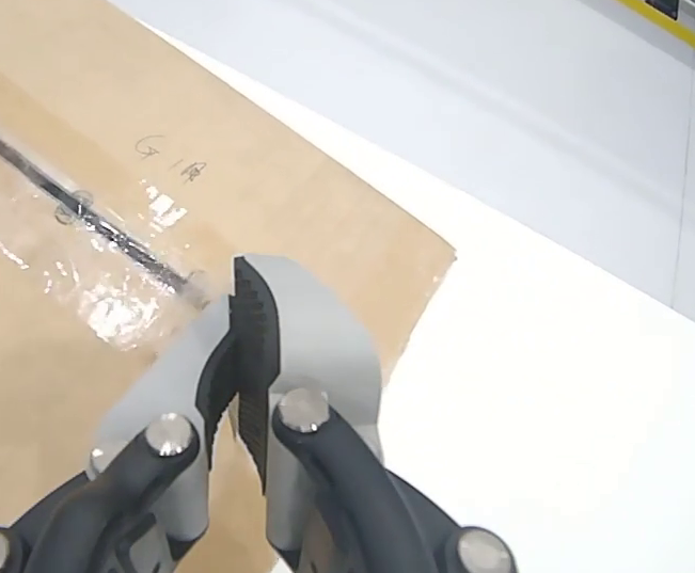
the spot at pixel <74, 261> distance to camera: 0.21 meters.
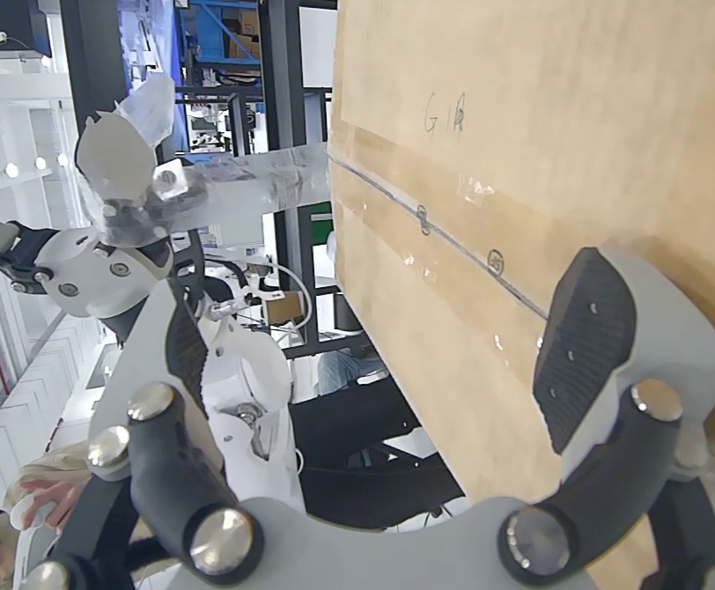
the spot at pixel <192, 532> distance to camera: 0.07 meters.
